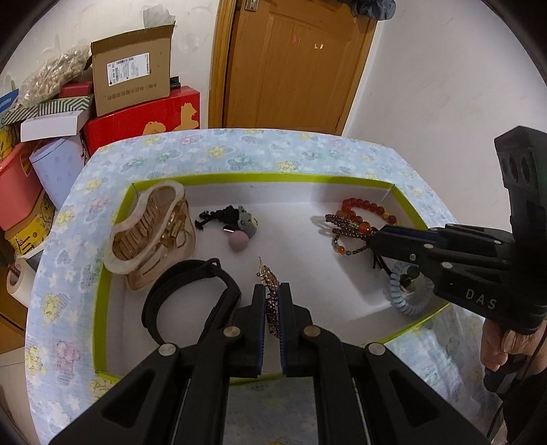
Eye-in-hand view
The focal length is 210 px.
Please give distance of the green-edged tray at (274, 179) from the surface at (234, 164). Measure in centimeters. 8
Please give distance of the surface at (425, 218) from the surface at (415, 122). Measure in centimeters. 102
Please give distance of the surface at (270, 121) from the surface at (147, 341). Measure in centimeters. 101
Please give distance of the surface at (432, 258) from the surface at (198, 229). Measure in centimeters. 17
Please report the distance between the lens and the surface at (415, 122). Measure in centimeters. 83
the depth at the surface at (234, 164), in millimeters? 238
